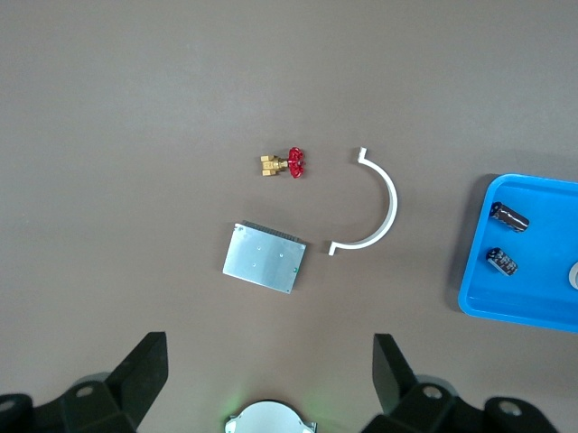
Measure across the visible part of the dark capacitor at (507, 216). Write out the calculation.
Physical span ≈ 6.6 cm
Edges: (491, 207), (527, 228)
Span in the image = √((527 − 491)² + (228 − 207)²) = 42 px
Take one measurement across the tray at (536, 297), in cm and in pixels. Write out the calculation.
Physical span ≈ 26.5 cm
Edges: (516, 322), (538, 178)
Span in the image = √((538 − 516)² + (322 − 178)²) = 146 px
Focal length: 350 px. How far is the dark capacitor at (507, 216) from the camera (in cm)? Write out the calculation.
Distance = focal length × physical span / span in the image = 350 × 6.6 / 42 = 55.0 cm
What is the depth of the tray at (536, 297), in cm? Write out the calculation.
Distance = focal length × physical span / span in the image = 350 × 26.5 / 146 = 63.5 cm
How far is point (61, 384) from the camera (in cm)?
75.7
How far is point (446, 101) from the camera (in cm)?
59.1
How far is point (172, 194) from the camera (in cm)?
65.4
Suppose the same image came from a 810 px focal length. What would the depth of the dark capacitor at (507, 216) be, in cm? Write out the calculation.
Distance = focal length × physical span / span in the image = 810 × 6.6 / 42 = 127.3 cm
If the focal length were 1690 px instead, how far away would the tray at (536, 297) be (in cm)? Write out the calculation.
Distance = focal length × physical span / span in the image = 1690 × 26.5 / 146 = 306.7 cm
